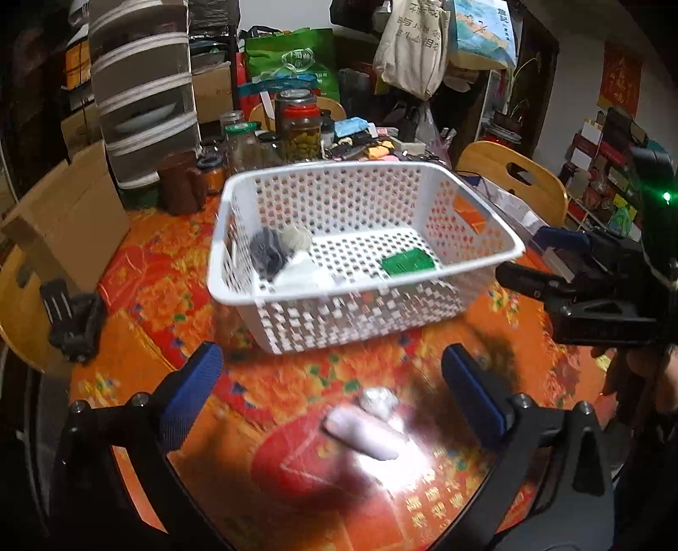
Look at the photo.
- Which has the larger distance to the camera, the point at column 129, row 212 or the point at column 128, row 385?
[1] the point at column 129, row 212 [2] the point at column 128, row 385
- 1
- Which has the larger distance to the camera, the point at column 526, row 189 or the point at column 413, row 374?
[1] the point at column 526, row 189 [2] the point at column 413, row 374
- 1
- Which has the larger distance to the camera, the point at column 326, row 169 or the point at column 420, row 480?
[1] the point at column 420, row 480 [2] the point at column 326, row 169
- 2
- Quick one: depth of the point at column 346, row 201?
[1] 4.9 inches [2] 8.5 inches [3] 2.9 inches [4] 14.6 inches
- 4
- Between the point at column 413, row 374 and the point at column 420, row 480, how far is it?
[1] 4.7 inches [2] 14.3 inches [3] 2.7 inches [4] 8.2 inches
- 1
